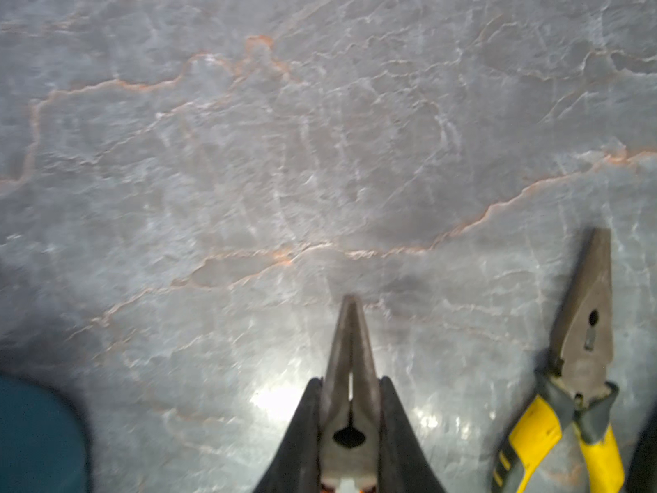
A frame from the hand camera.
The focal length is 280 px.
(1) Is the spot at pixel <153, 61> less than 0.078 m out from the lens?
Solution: no
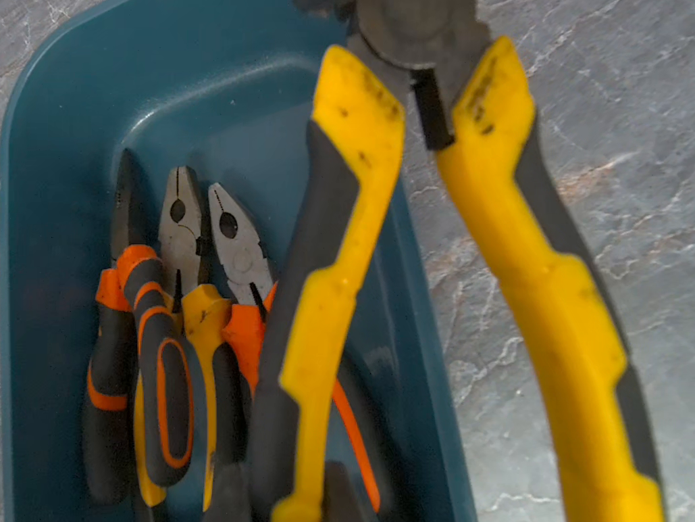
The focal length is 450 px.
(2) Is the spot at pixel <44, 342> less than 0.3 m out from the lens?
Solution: yes
